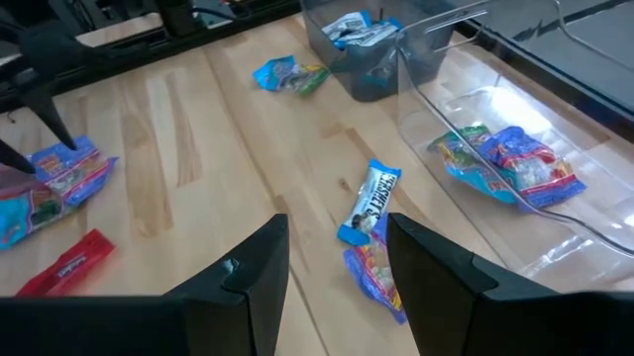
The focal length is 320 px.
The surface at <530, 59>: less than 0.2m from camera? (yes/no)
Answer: no
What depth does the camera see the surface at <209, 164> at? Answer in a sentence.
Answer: The depth of the surface at <209, 164> is 0.369m.
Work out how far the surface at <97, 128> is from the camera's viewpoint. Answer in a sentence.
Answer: Along the camera's viewing axis, the surface at <97, 128> is 0.432m out.
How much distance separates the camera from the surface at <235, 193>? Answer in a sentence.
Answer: The distance between the lens and the surface at <235, 193> is 0.340m.
